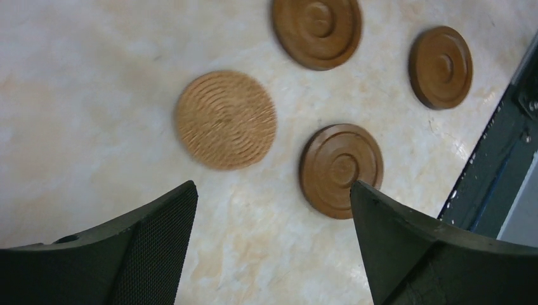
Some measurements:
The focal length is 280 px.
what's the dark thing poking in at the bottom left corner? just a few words a black gripper finger
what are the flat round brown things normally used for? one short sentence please they're put under drinks to protect the table.
From where this photo was taken, how far away is the tan coaster at x=226, y=119 in inches? 10.5
How wide must the gripper open to fit around the tan coaster at x=226, y=119 in inches? 3.9
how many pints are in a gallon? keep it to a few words 8 pints
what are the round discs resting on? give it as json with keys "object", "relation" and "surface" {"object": "round discs", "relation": "on", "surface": "light mottled surface"}
